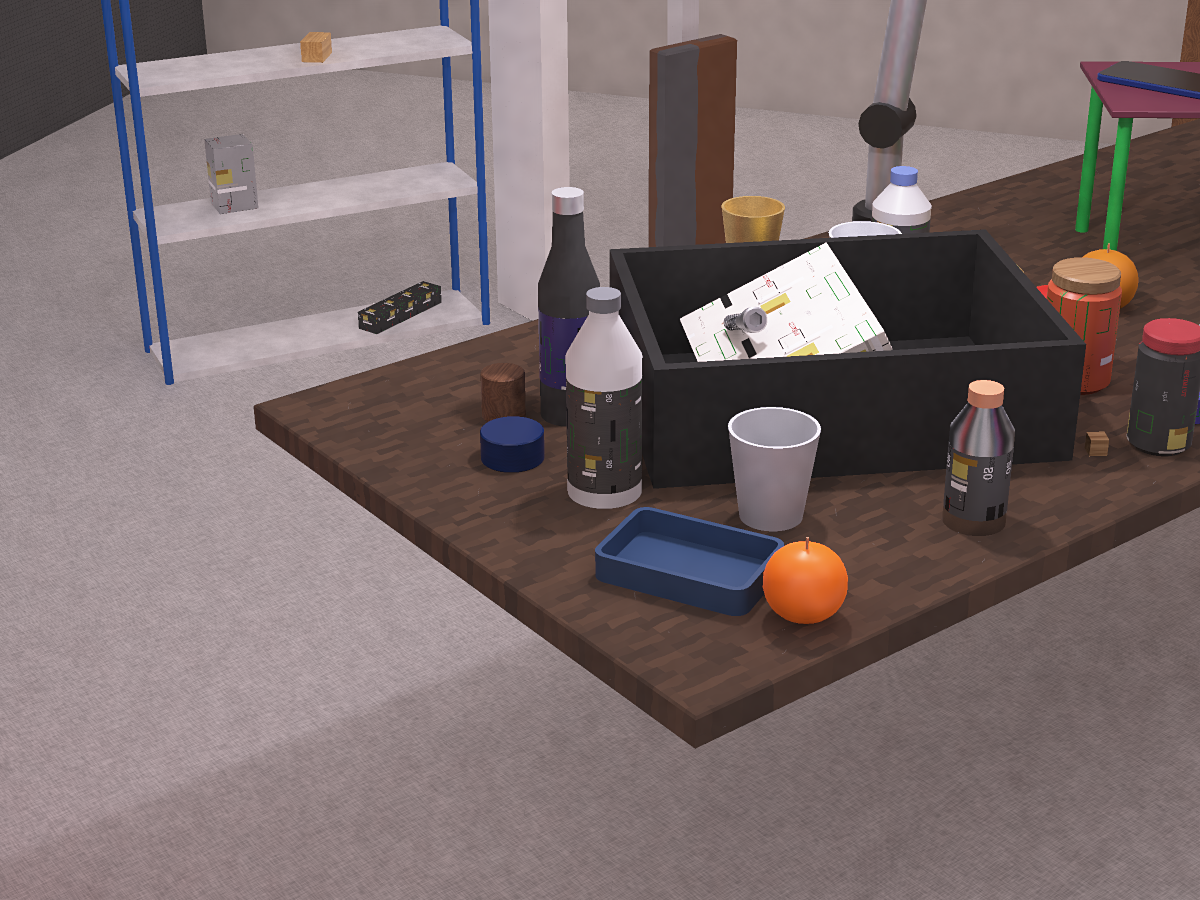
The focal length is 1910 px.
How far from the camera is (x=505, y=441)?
177.8 centimetres

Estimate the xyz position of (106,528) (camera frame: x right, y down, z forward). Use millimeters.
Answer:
(-804, 128, 3114)

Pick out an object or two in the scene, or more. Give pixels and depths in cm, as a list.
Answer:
- cylinder (502, 391): 185.9 cm
- block (1096, 443): 180.4 cm

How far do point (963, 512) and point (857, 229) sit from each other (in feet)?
1.83

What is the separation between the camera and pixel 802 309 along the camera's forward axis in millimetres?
1850

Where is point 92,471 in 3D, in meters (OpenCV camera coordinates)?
(-0.875, 0.037, 3.292)

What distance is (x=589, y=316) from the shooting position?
1.67 metres

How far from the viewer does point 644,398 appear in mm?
1778

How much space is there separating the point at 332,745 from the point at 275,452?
0.89 metres

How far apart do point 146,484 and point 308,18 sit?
8.461ft

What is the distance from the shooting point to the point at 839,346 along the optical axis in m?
1.76

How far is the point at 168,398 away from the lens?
355.0cm

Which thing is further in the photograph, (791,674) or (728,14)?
(728,14)

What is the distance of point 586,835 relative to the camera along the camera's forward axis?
240.6 centimetres

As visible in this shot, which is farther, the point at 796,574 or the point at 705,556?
the point at 705,556

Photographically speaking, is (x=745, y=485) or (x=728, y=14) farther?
(x=728, y=14)

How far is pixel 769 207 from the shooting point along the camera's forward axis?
7.298 feet

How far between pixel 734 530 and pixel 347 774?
3.461 feet
